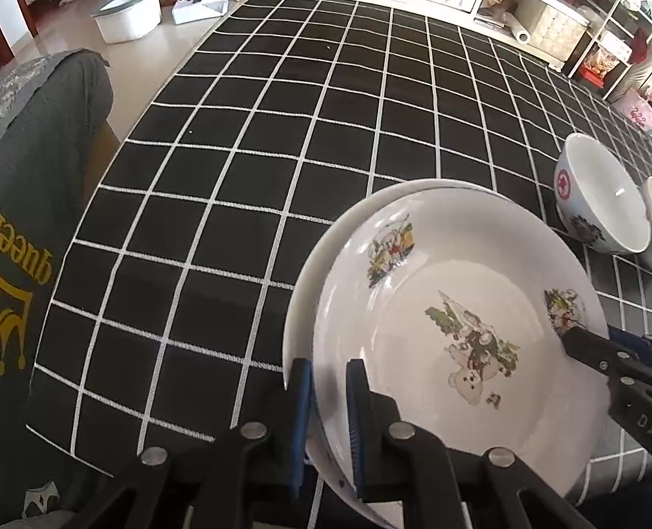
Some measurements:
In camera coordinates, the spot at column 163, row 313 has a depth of 0.173 m.
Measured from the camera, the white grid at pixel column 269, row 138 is 0.231 m away.
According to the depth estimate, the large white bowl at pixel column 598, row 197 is 0.225 m from the camera.
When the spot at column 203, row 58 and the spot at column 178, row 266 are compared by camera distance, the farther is the spot at column 203, row 58.
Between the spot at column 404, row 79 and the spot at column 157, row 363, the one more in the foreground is the spot at column 157, row 363.
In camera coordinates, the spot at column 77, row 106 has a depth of 0.350 m.
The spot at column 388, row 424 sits 0.080 m from the camera.
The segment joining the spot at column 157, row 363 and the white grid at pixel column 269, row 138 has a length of 0.175 m.
